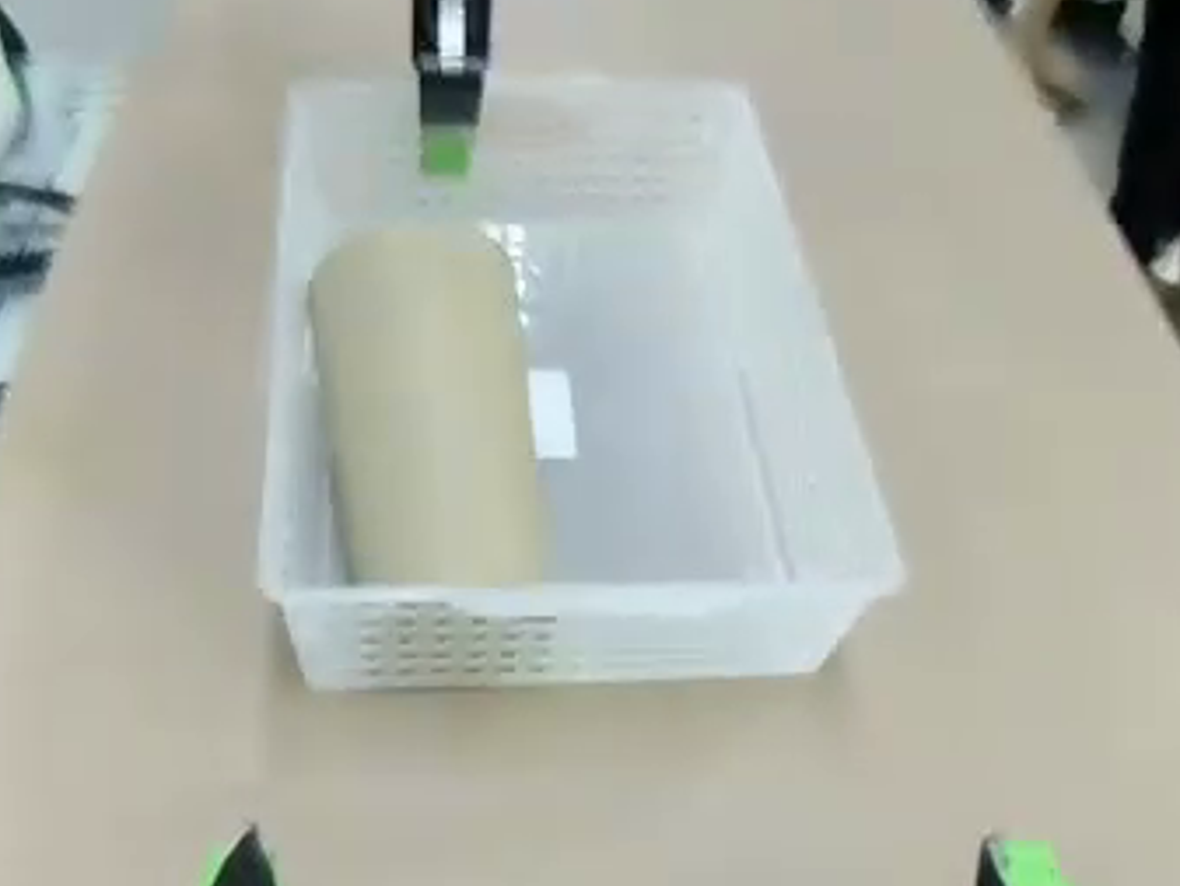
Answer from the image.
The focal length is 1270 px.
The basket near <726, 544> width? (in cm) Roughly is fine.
21 cm
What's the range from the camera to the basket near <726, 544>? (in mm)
512 mm
